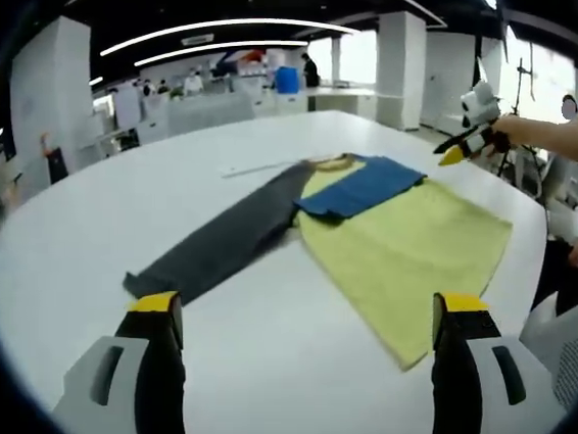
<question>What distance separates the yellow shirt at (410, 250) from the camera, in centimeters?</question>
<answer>Around 26.5 cm.</answer>
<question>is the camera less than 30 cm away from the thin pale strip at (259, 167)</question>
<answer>nope</answer>
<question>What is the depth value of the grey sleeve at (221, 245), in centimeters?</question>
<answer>29.2 cm, roughly.</answer>
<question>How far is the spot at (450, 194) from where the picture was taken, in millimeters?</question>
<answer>I'd estimate 370 mm.</answer>
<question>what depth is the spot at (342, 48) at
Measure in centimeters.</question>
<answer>Depth: 463.6 cm.</answer>
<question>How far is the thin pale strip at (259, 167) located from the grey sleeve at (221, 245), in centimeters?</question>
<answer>roughly 26.1 cm</answer>
